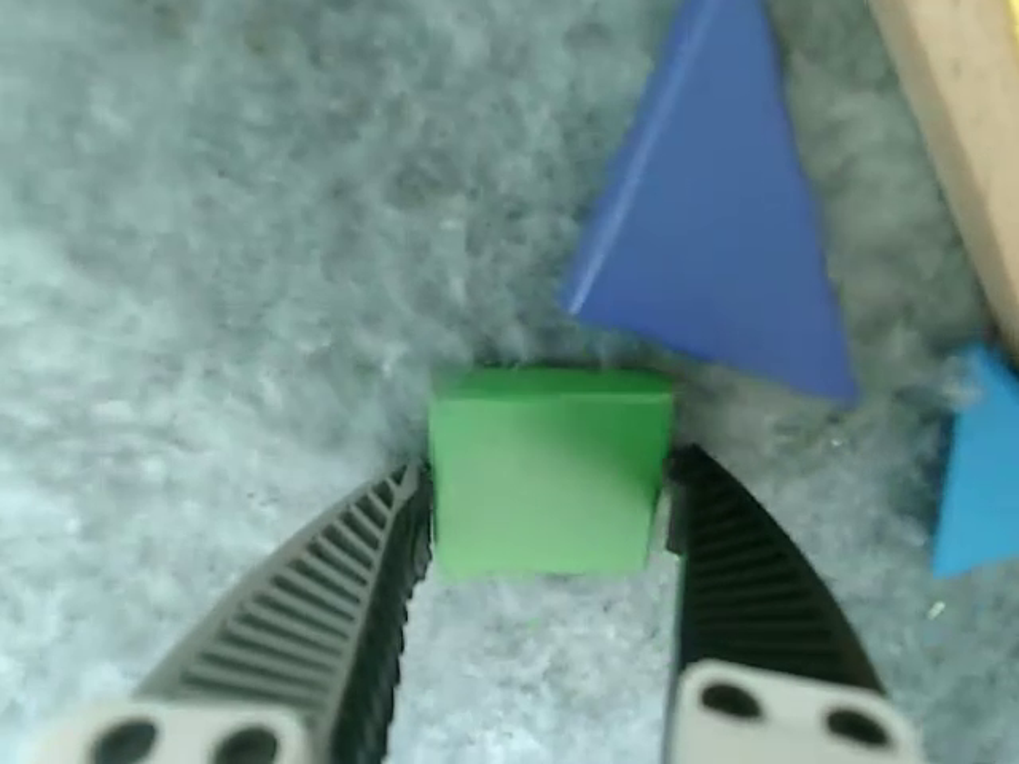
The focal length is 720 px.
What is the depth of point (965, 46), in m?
0.086
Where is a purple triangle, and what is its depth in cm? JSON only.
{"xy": [715, 241], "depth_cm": 9.5}
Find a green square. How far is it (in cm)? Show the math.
Position in the image: (548, 470)
Edge pixels: (433, 473), (661, 473)
Span in pixels = 661 - 433 = 228 px
Actual span: about 3.5 cm
Distance = focal length * actual span / span in pixels = 720 * 3.5 / 228 = 11.1 cm
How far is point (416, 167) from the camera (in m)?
0.095
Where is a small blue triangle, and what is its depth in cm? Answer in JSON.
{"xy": [975, 476], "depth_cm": 11.7}
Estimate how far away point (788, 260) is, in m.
0.097
